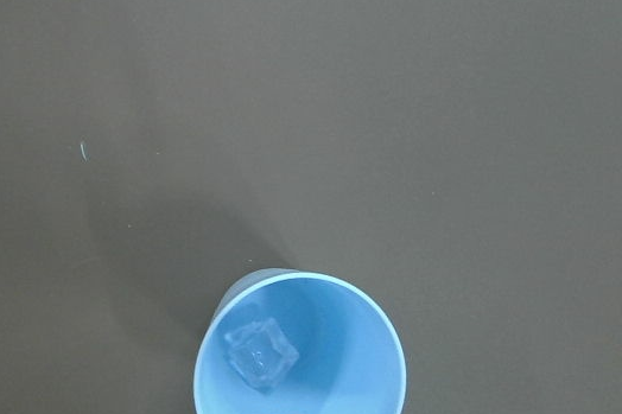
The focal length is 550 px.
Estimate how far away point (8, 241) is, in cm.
26.8
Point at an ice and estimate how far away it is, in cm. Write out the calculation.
Pixel: (261, 354)
Endpoints: (242, 327), (280, 382)
Size in the image = √((280 − 242)² + (382 − 327)²) = 67 px
Physical size ≈ 3.3 cm
Distance = focal length × physical size / size in the image = 550 × 3.3 / 67 = 27.1 cm
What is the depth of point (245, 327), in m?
0.272
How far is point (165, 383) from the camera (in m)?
0.272
